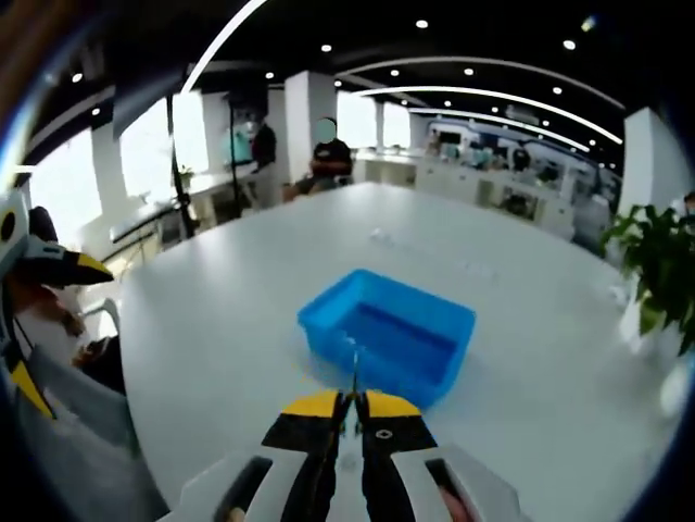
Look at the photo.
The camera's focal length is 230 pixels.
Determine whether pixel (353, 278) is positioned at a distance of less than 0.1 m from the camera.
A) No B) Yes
A)
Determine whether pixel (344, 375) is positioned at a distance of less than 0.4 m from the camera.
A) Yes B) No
A)
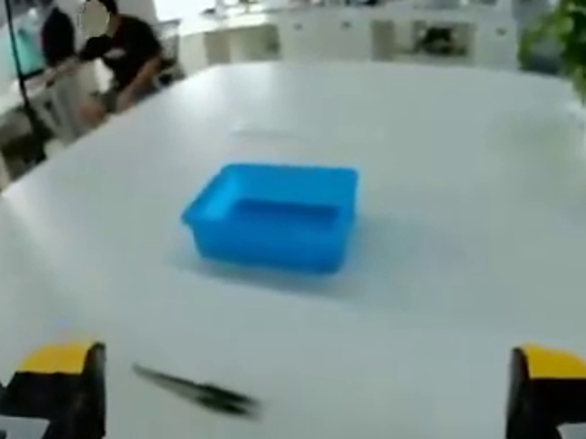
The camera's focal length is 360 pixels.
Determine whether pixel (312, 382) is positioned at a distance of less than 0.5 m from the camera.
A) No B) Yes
B)
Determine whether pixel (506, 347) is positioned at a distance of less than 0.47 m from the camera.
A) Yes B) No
A)
